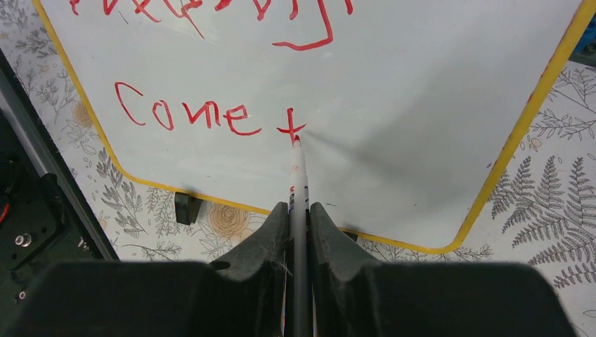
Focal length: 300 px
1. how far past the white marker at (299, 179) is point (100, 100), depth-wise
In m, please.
roughly 0.074 m
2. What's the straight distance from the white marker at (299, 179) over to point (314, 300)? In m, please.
roughly 0.070 m
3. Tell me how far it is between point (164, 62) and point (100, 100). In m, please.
roughly 0.078 m
